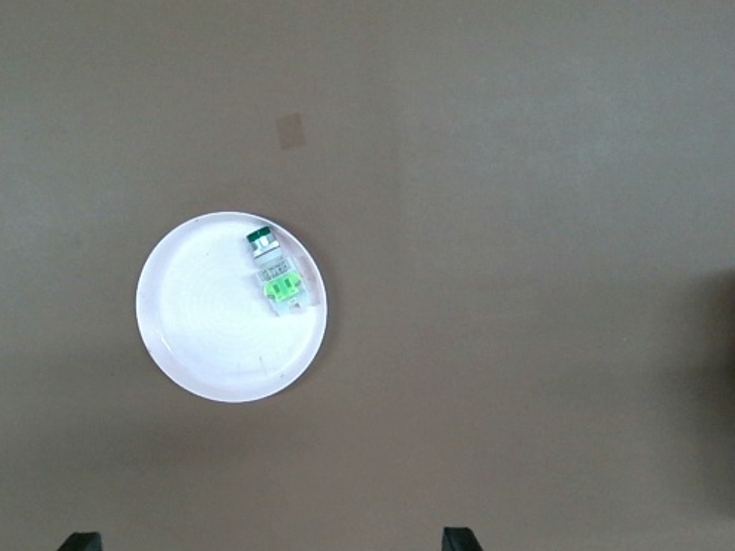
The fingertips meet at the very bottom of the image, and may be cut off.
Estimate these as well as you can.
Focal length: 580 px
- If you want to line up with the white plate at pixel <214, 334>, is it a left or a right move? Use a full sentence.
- To bring the tool in line with the white plate at pixel <214, 334>, nudge it left.
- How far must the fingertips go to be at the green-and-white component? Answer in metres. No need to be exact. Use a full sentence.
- Distance from the claw tips to the green-and-white component is estimated at 0.38 metres.
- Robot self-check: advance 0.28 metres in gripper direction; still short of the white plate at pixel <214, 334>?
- Yep
